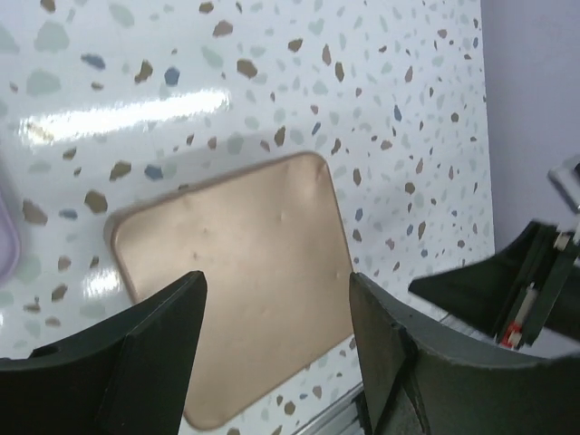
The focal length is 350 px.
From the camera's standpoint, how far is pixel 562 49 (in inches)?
18.90

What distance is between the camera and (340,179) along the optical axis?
0.408m

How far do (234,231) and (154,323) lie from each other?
0.571 ft

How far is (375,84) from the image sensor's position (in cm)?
41.9

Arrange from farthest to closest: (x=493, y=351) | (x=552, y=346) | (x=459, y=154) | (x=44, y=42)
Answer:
(x=552, y=346), (x=459, y=154), (x=44, y=42), (x=493, y=351)

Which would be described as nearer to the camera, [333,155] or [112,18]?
[112,18]

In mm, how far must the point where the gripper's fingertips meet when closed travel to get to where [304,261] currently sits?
158

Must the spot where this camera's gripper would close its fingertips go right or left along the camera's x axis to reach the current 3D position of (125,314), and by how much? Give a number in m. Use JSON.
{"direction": "left", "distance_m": 0.039}

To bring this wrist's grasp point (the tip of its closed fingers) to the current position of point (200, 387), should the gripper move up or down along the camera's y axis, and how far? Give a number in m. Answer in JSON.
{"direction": "down", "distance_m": 0.102}

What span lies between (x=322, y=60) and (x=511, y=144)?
382 mm

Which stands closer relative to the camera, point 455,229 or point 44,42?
point 44,42

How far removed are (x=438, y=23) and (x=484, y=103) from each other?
6.23 inches

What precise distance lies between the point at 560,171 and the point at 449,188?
25.6 centimetres

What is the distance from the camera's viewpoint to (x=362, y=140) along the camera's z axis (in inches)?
16.46

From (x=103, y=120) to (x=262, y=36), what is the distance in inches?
6.45

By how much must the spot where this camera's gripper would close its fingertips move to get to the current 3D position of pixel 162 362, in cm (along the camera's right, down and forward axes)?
(-3.0, 1.6, -4.9)

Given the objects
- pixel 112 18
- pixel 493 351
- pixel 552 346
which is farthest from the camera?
pixel 552 346

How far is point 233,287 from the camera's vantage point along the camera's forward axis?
0.271 metres

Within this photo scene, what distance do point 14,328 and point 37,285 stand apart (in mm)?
33

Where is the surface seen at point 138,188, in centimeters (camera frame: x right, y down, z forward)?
(-13.0, -2.7, 28.9)

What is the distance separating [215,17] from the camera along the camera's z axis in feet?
1.004

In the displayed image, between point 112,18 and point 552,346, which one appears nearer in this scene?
point 112,18

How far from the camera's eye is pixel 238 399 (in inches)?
11.26

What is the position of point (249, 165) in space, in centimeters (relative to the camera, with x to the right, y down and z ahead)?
(-4.5, -5.3, 34.2)

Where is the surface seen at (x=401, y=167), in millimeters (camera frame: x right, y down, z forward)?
(137, -69, 462)

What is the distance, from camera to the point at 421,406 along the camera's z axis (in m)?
0.067

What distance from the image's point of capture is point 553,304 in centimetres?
25.3
